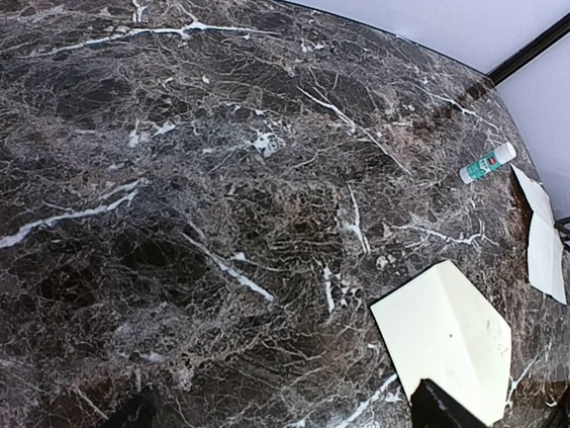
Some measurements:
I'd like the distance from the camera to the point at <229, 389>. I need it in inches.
About 8.7 in

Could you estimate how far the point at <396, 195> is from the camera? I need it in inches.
About 14.6 in

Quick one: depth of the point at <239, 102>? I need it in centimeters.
About 32.0 cm

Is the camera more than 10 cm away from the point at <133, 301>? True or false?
True

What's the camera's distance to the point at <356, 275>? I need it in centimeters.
About 30.7 cm

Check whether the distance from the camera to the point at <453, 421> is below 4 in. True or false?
True

